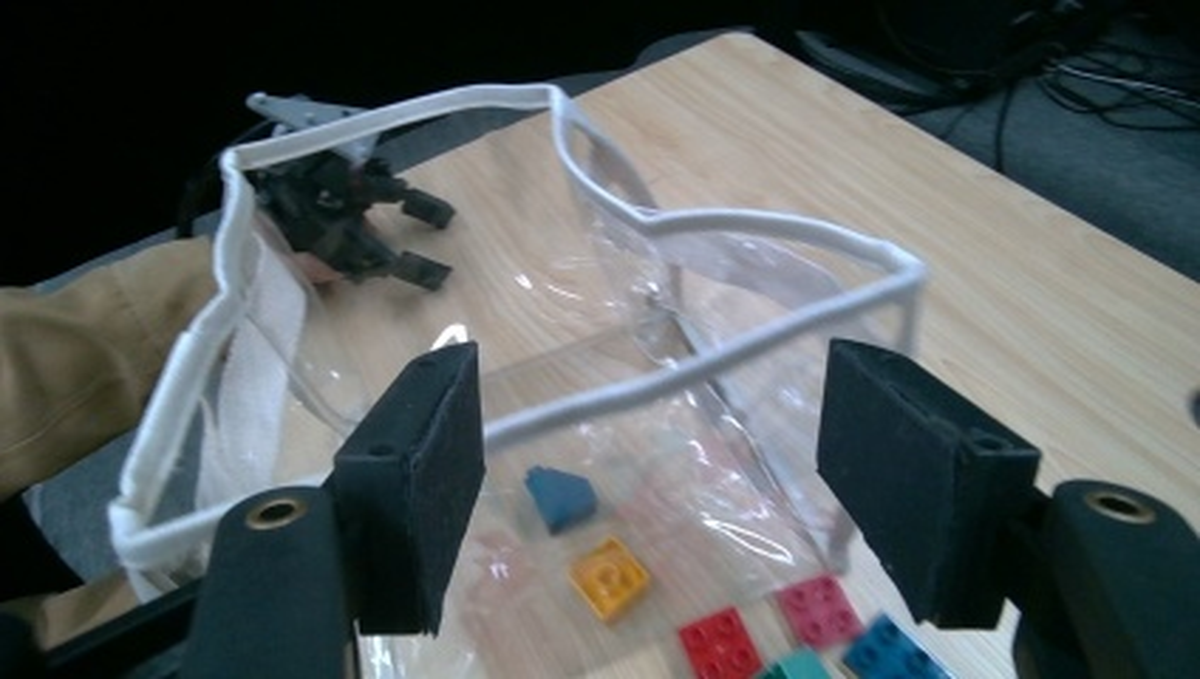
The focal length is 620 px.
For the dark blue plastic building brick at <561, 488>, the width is three centimetres.
